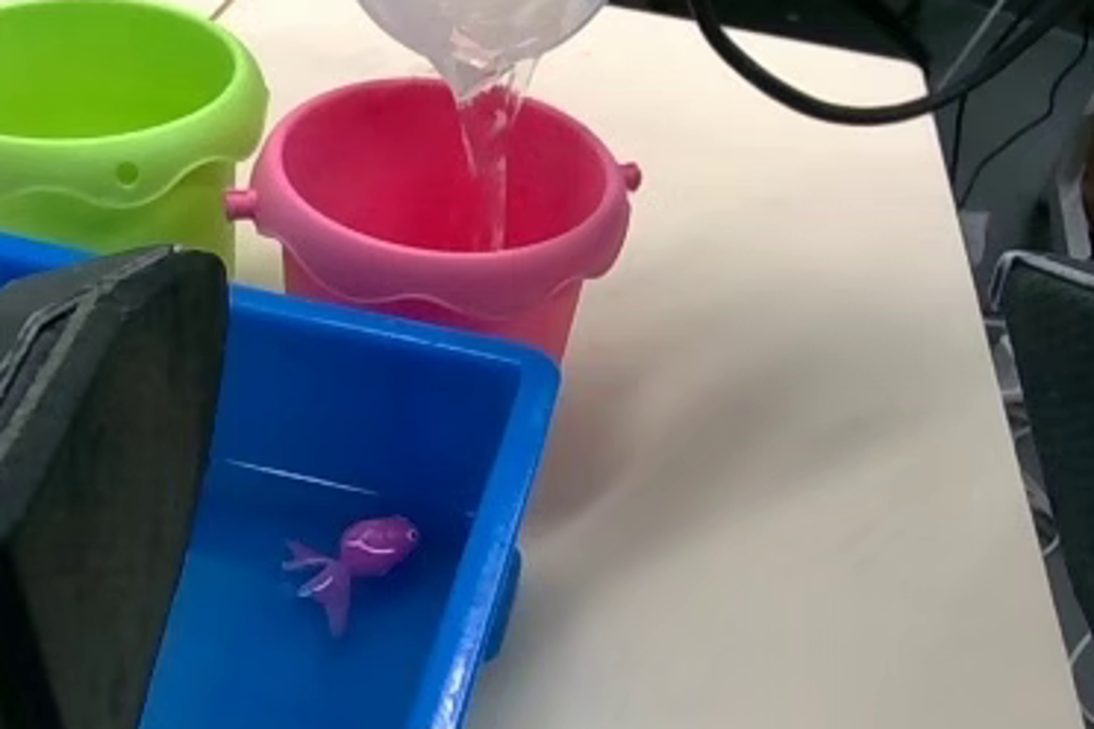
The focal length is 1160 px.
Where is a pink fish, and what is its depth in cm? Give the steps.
Location: (377, 542)
Edges: (305, 598), (375, 518)
Size in the image = √((375 − 305)² + (598 − 518)²) = 106 px
Actual size ≈ 2.6 cm
Distance from the camera = focal length × actual size ÷ size in the image = 1160 × 2.6 ÷ 106 = 28.5 cm
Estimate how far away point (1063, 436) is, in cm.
8.8
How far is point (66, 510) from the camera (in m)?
0.062
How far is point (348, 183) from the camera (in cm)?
36.2
